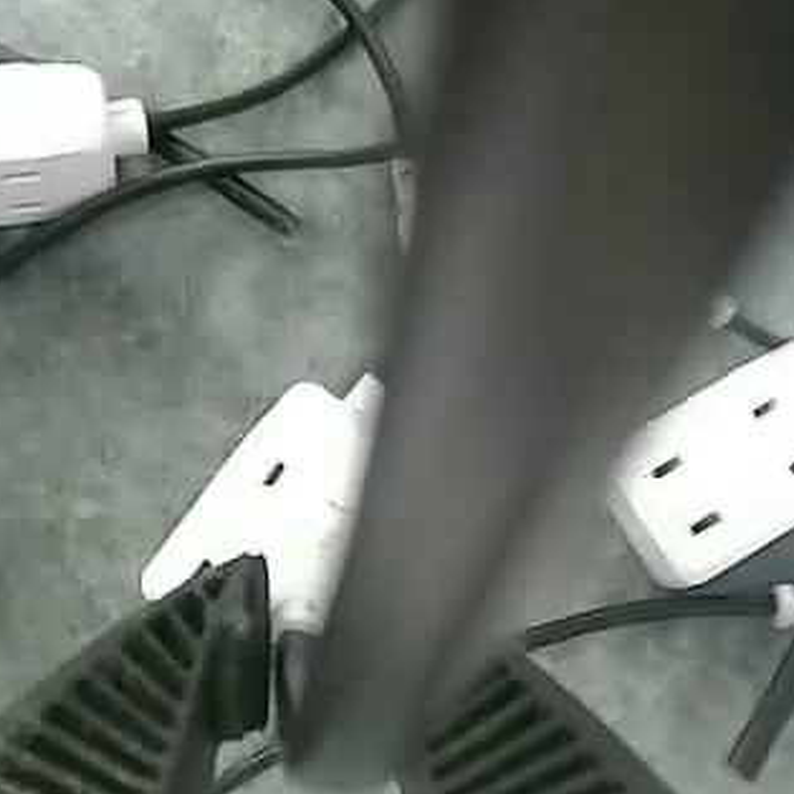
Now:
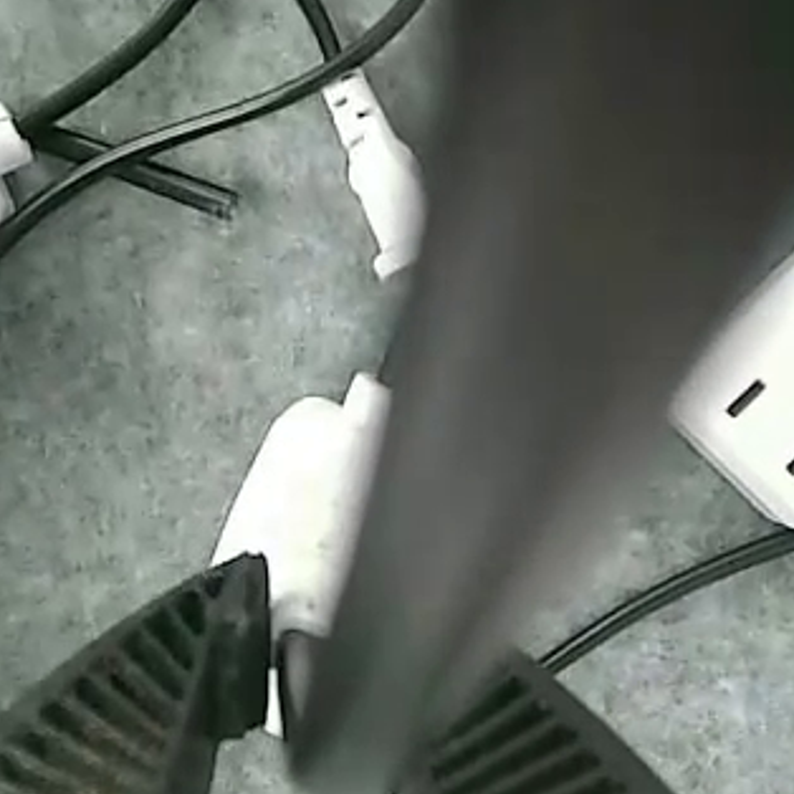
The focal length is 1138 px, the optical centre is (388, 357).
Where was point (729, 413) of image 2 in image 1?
[653, 474]
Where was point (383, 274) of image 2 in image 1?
hidden
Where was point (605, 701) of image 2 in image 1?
hidden
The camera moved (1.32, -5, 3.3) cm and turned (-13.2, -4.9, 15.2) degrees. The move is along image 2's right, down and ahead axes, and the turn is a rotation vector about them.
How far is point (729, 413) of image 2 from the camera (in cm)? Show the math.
Match in image 1: (653, 474)
Lens distortion: small
With the camera's turn undone = (653, 474) rotated by (13.2, 4.9, -15.2) degrees = (747, 123)
Parallax in y = 123 - 413 = -290 px
Pixels from centre = 123 - 357 = -234 px
Depth = (focal length * move down - pixels from centre * move ahead) / parallax = (1138 * (-5) - (-234) * 3.3) / (-290) = (-5690 - (-772.2)) / (-290) = -4917.8 / (-290) = 17.0 cm
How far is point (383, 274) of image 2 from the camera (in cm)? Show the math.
Match in image 1: hidden, so can't triangulate
Estimated depth ~ 19.0 cm
